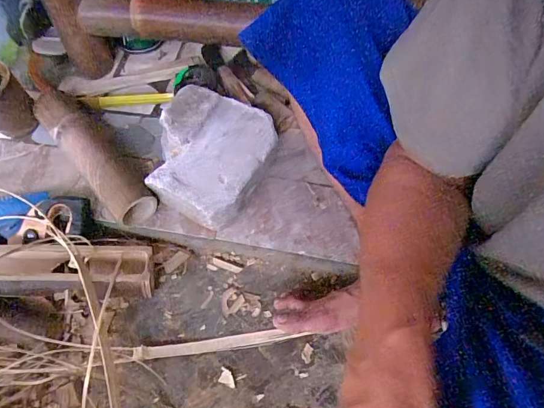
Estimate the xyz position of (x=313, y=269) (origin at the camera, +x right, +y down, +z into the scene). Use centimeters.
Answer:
(6.4, 10.4, 61.6)

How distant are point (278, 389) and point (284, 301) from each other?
12.5 cm

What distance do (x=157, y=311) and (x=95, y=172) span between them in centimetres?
24.3

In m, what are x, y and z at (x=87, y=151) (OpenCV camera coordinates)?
(-0.304, -0.087, 0.616)

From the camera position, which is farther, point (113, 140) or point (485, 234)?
point (113, 140)

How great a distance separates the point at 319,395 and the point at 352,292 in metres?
0.154

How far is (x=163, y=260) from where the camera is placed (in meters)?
0.625

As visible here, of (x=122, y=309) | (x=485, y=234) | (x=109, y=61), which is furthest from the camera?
(x=109, y=61)

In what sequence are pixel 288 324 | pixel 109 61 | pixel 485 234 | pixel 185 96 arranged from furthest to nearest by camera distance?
pixel 109 61 → pixel 185 96 → pixel 288 324 → pixel 485 234

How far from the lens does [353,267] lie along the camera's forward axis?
1.972ft

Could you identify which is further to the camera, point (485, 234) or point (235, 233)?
point (235, 233)

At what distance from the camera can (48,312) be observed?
540mm

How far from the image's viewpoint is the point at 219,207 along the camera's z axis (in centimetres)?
56.3

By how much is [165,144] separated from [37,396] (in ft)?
1.400

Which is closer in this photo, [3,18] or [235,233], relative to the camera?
[235,233]

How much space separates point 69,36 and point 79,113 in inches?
5.40

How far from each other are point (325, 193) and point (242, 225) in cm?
14.9

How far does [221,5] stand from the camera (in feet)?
2.061

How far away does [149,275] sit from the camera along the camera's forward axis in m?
0.548

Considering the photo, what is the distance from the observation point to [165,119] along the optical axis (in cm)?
61.8

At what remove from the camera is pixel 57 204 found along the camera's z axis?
23.13 inches

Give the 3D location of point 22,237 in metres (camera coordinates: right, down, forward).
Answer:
(-0.414, 0.055, 0.603)

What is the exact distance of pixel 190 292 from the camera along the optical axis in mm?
602
